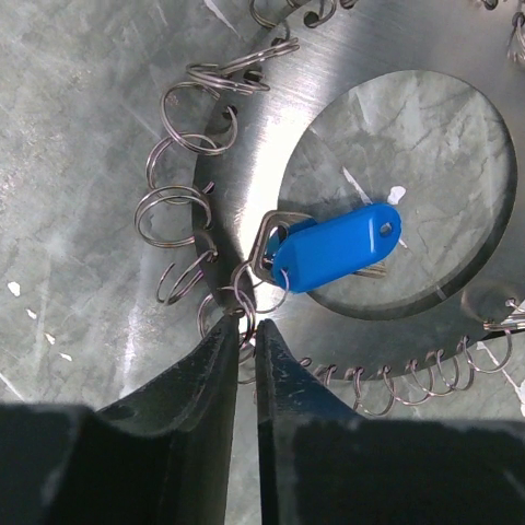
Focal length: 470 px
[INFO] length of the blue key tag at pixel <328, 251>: 47 mm.
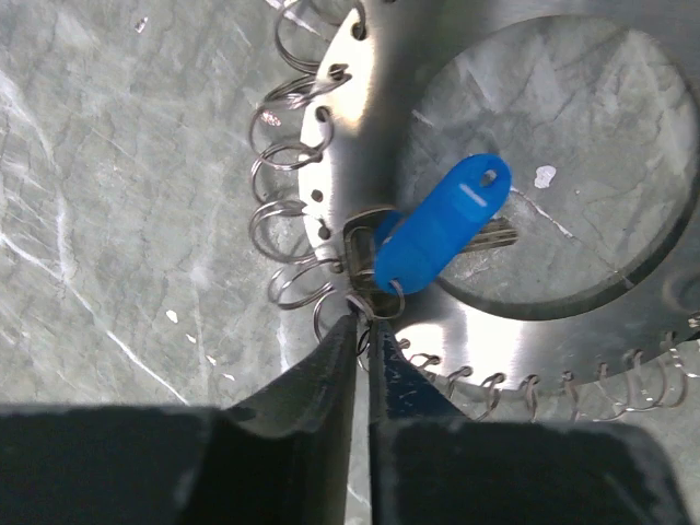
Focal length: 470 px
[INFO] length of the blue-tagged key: 50 mm.
